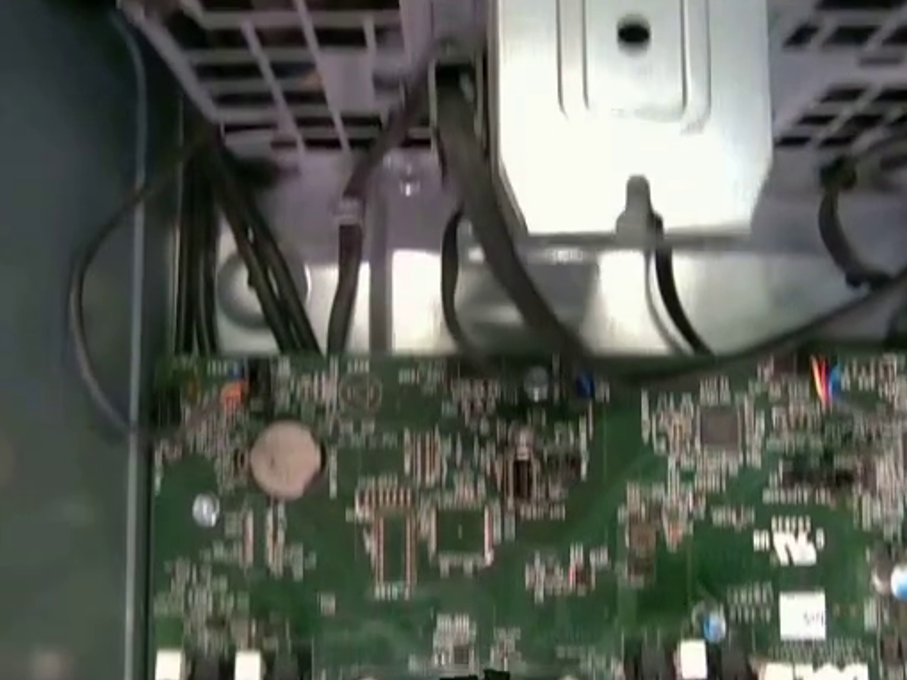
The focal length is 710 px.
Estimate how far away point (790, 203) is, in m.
0.219
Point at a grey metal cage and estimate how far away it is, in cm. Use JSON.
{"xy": [628, 107], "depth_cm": 12.3}
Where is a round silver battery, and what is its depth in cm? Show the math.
Location: (285, 456)
Opposite edges: (262, 488), (309, 428)
Apparent size = √((309 − 262)² + (488 − 428)²) = 76 px
Actual size ≈ 2.1 cm
Distance from the camera = focal length × actual size ÷ apparent size = 710 × 2.1 ÷ 76 = 19.6 cm
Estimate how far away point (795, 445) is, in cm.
20.0
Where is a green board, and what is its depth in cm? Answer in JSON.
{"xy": [442, 533], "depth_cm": 20.0}
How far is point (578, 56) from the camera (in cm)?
12.4
